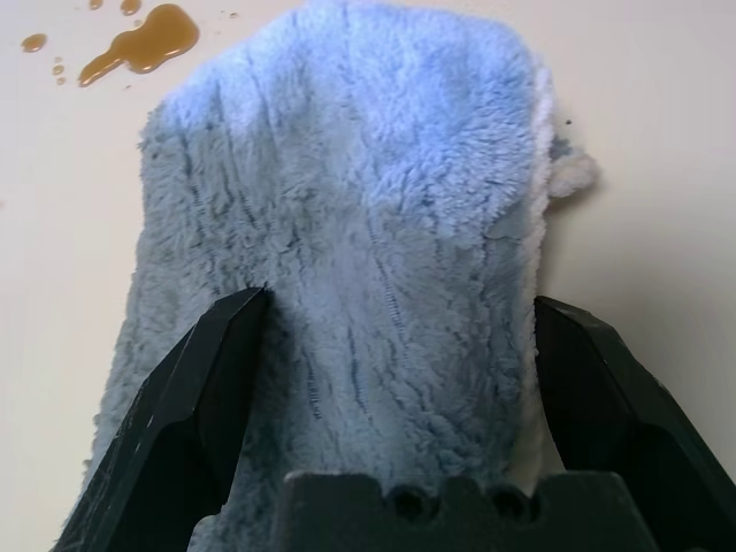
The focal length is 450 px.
The z-distance from the camera to the spot at pixel column 143, row 487 is 0.07 m.
Of the two, the spot at pixel column 171, row 505 and the rag at column 346, row 230, the one nearest the camera is the spot at pixel column 171, row 505.
Looking through the camera, the spot at pixel column 163, row 311 is about 0.13 m away.
